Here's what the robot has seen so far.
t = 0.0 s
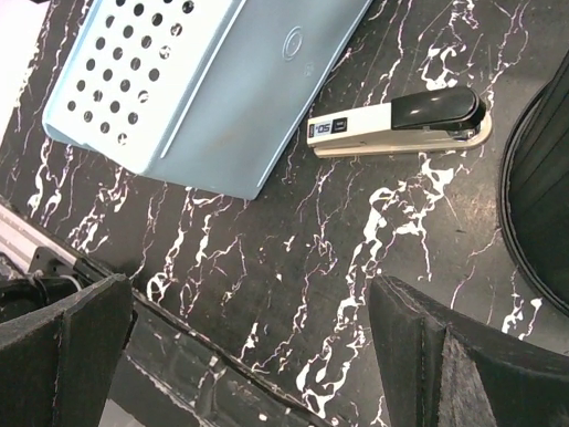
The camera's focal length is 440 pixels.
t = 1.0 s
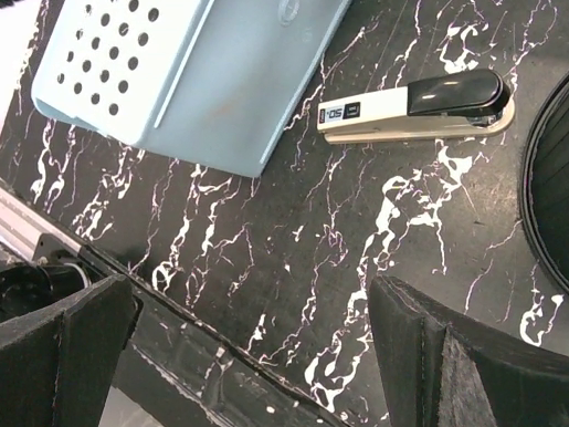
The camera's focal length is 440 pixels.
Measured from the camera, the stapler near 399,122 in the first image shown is 34cm away.
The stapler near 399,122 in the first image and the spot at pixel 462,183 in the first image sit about 8cm from each other.
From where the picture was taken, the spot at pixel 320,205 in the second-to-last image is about 42cm away.
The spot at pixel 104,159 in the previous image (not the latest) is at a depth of 55cm.
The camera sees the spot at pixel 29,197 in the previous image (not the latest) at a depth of 60cm.
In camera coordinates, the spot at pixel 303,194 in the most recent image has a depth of 41cm.
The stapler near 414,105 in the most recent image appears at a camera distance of 32cm.
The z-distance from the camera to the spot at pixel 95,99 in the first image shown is 28cm.
